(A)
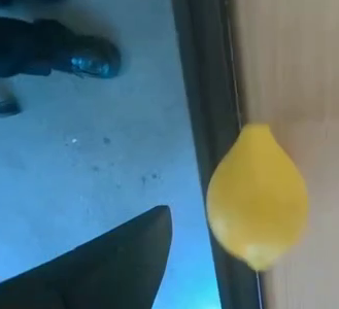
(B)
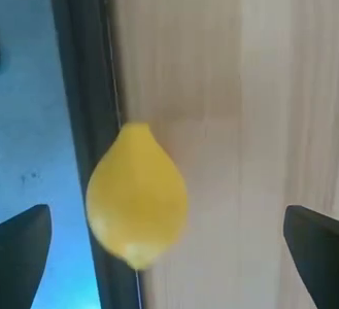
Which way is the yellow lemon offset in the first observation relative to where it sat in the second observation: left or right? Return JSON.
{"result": "right"}
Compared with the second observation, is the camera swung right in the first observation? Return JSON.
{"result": "no"}
